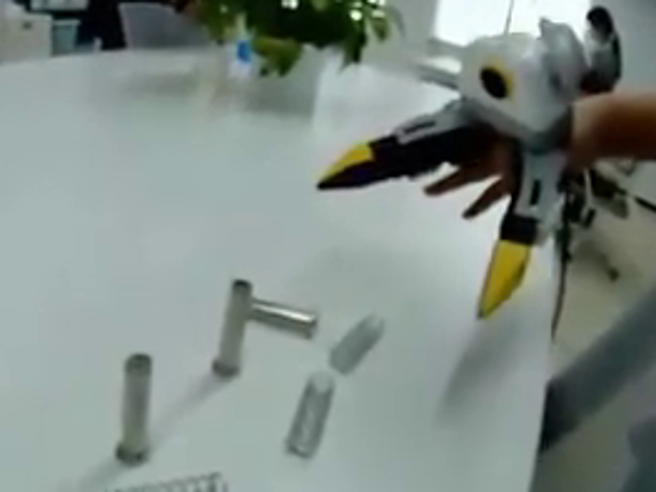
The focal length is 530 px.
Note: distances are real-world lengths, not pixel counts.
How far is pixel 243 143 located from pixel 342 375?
17.92 inches

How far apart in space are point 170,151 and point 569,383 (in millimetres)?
503

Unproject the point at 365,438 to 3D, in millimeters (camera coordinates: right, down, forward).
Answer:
(24, 101, 272)

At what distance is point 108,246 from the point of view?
385 mm

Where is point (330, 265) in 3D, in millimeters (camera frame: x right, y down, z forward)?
(2, 16, 436)

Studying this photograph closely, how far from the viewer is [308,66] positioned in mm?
919

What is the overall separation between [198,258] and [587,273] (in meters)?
2.988

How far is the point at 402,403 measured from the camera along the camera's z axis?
0.304 meters

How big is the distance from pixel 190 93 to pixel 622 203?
11.316 ft

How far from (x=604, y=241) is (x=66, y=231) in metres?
3.890

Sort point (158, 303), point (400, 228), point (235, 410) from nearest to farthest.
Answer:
point (235, 410) → point (158, 303) → point (400, 228)

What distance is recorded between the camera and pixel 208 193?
1.696ft

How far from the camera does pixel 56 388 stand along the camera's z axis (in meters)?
0.242

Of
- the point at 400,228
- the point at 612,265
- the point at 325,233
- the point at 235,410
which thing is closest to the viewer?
the point at 235,410

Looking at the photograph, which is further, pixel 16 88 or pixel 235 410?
pixel 16 88

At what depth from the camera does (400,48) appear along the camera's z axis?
467.2 cm

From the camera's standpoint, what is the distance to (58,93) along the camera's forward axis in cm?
81.5

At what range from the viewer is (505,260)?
31.6 cm

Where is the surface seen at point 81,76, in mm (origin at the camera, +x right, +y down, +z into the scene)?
(-492, -363, 971)

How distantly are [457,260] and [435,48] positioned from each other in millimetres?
4611

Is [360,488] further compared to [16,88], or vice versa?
[16,88]

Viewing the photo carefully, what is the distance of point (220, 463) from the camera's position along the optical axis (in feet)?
0.761
